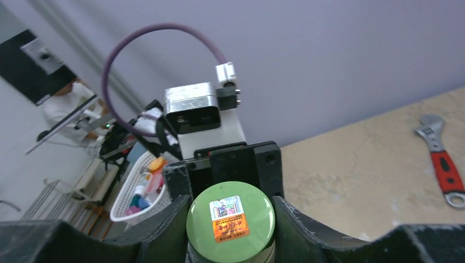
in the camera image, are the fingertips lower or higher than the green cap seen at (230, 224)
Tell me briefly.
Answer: The fingertips are higher in the camera image.
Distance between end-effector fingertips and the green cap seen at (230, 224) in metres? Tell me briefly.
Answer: It measures 0.032m.
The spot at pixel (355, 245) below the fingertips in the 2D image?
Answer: Yes.
